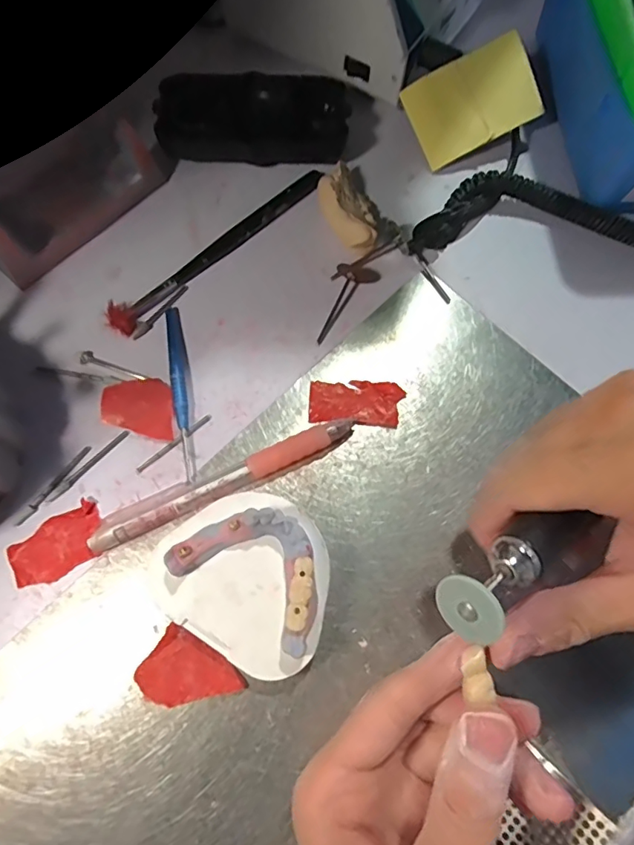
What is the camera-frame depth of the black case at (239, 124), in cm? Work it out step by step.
Opposite edges: (153, 112), (348, 124)
Real size across the view: about 11.6 cm
Apparent size = sqrt((348 - 153)^2 + (124 - 112)^2) = 195 px
Focal length: about 510 px
Depth = focal length * real size / apparent size = 510 * 11.6 / 195 = 30.3 cm
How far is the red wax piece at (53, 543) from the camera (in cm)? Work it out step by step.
Opposite edges: (13, 575), (100, 519)
Real size across the view: about 4.8 cm
Apparent size = sqrt((100 - 13)^2 + (575 - 519)^2) = 103 px
Depth = focal length * real size / apparent size = 510 * 4.8 / 103 = 23.8 cm
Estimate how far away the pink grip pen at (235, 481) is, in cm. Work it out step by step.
Opposite edges: (88, 541), (352, 427)
Real size across the view: about 14.0 cm
Apparent size = sqrt((352 - 88)^2 + (541 - 427)^2) = 288 px
Depth = focal length * real size / apparent size = 510 * 14.0 / 288 = 24.8 cm
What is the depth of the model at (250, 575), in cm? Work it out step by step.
Opposite edges: (252, 491), (252, 678)
Real size across the view: about 8.2 cm
Apparent size = 678 - 491 = 187 px
Depth = focal length * real size / apparent size = 510 * 8.2 / 187 = 22.4 cm
